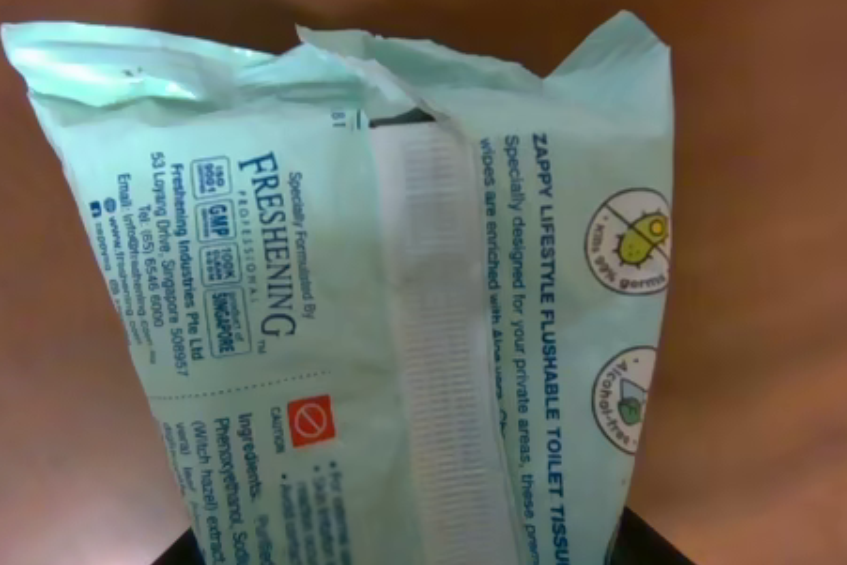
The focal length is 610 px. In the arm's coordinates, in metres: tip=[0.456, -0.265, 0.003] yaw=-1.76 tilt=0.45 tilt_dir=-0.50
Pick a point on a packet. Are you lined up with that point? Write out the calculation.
Packet: at (374, 203)
Going straight down, the gripper lands at: (398, 534)
Gap right in the image ≈ -0.006 m
Gap up in the image ≈ 0.048 m
Image right, in the arm's axes = (cos(yaw), sin(yaw)) = (cos(-1.76), sin(-1.76)) = (-0.188, -0.982)
Image up, in the arm's axes = (-sin(yaw), cos(yaw)) = (0.982, -0.188)
Move = gap right × image right + gap up × image up = -0.006 × (-0.188, -0.982) + 0.048 × (0.982, -0.188) = (0.048, -0.003) m
New position = tip + move = (0.456, -0.265) + (0.048, -0.003) = (0.504, -0.268) m
Length of the move = √(0.048² + (-0.003)²) = 0.048 m
Lined up (within 0.02 m)? 0.048 ≥ 0.02, so no
